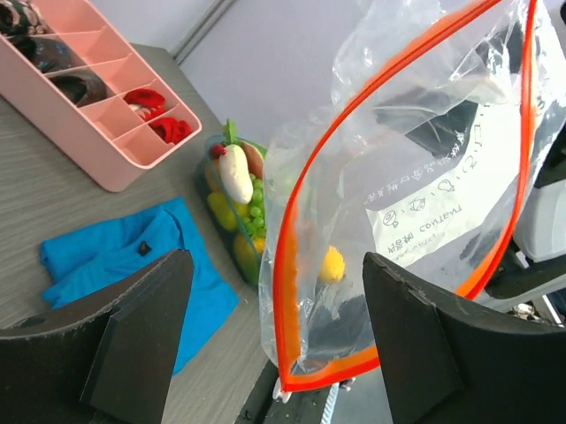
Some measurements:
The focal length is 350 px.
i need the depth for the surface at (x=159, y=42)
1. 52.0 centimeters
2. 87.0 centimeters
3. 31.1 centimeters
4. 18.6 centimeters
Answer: 2
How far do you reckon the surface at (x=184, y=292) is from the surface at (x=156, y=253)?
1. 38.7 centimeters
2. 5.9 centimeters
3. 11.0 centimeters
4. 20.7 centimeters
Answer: 1
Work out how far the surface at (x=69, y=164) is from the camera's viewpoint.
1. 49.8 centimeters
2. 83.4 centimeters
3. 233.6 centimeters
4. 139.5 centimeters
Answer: 1
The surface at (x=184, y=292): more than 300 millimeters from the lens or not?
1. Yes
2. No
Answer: 2
